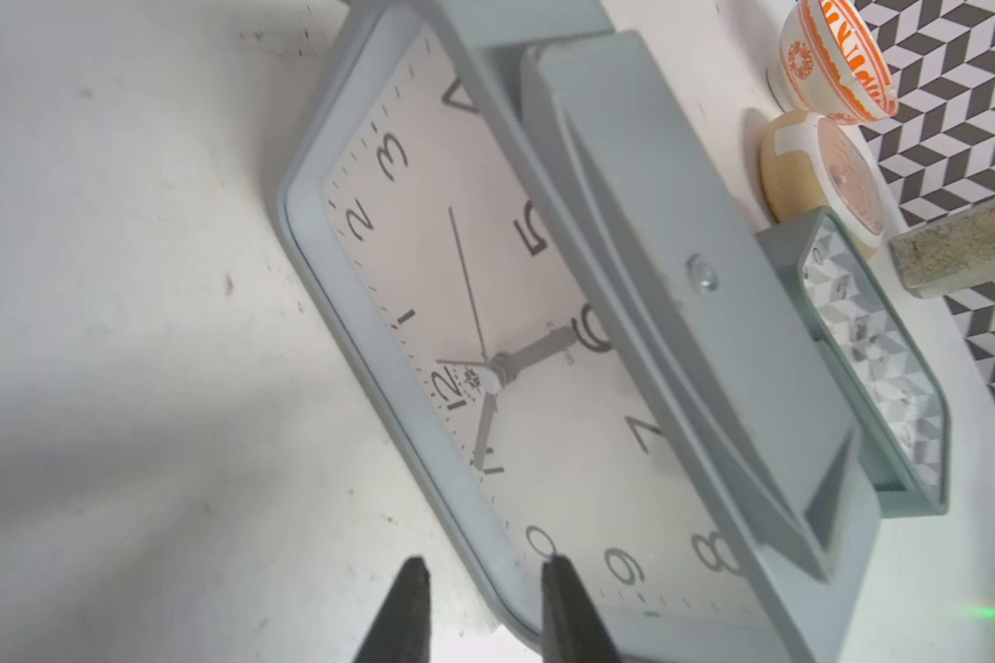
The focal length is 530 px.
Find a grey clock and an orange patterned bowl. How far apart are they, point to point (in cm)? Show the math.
Grey clock: pixel (522, 245), depth ≈ 11.1 cm
Orange patterned bowl: pixel (835, 79), depth ≈ 38.9 cm
Difference in the image plane ≈ 29.1 cm
Depth difference = 38.9 − 11.1 = 27.8 cm
Straight-line distance = √(difference in the image plane² + depth difference²) = √(29.1² + 27.8²) = 40.2 cm
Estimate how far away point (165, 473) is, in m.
0.124
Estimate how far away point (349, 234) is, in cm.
14.9
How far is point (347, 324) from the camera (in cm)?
15.5
